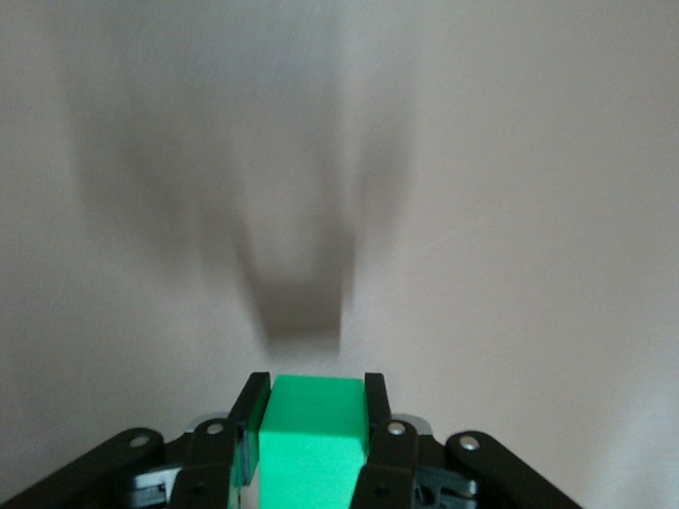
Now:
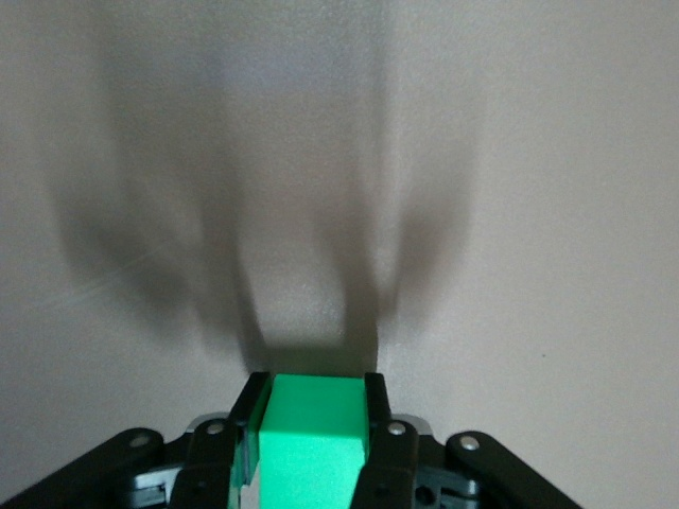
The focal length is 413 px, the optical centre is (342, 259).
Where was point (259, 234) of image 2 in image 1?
[159, 411]
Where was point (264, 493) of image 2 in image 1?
moved
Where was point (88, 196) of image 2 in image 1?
[36, 394]
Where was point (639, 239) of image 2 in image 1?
[417, 400]
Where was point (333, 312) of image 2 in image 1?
hidden
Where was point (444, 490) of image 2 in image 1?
on the gripper
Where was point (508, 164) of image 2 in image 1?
[324, 362]
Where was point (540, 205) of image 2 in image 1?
hidden
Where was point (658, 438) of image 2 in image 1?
out of view
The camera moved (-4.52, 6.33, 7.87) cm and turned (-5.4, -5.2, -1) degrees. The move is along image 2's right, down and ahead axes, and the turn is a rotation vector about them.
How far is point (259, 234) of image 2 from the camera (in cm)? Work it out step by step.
In image 1: (159, 411)
Lens distortion: small
With the camera's turn undone = (159, 411) rotated by (5.4, 5.2, 1) degrees = (205, 361)
Disparity in y = 361 − 234 = 127 px
Pixels from centre = 361 − 259 = 102 px
Depth = (focal length × move down − pixels from centre × move ahead) ÷ disparity = (413 × 6.33 − 102 × 7.87) ÷ 127 = (2614.29 − 802.74) ÷ 127 = 1811.55 ÷ 127 = 14.3 cm
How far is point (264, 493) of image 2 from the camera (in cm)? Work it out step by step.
In image 1: it moved, so can't triangulate
Depth ≈ 12.9 cm
